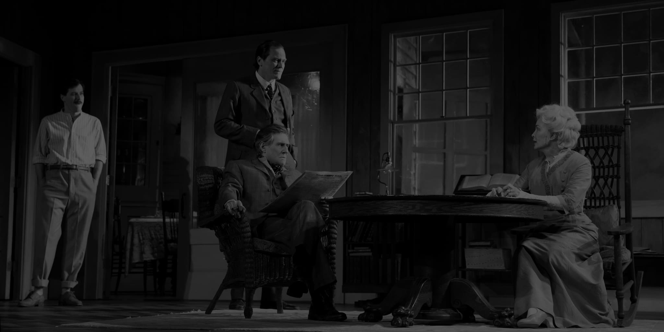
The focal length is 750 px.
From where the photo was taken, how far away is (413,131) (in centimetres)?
945

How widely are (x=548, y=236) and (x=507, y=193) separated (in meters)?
0.32

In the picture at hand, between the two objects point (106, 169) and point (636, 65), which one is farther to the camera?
point (636, 65)

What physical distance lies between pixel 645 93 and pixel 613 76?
12.8 feet

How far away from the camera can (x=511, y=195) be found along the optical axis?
12.1 feet

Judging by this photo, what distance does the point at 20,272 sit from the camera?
22.3 ft

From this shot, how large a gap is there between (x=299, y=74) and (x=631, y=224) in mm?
3386

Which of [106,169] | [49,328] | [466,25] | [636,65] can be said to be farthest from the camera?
[636,65]

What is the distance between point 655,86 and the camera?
347 inches

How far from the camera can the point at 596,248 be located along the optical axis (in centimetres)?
381

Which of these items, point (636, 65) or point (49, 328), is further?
point (636, 65)

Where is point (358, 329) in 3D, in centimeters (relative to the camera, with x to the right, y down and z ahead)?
(12, 73, 334)

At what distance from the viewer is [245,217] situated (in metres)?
3.90

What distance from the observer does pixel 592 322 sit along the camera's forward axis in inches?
144

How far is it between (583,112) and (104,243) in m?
4.42

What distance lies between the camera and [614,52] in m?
9.38

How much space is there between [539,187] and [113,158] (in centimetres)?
443

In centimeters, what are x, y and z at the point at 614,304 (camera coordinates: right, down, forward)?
(195, 96, 516)

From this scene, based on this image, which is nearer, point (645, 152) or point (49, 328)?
point (49, 328)

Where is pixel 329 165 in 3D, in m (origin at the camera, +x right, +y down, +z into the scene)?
(-0.02, 0.00, 6.22)

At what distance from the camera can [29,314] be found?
470cm

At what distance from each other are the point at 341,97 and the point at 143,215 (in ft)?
12.4

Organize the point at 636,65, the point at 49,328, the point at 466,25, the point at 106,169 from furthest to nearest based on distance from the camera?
the point at 636,65, the point at 106,169, the point at 466,25, the point at 49,328
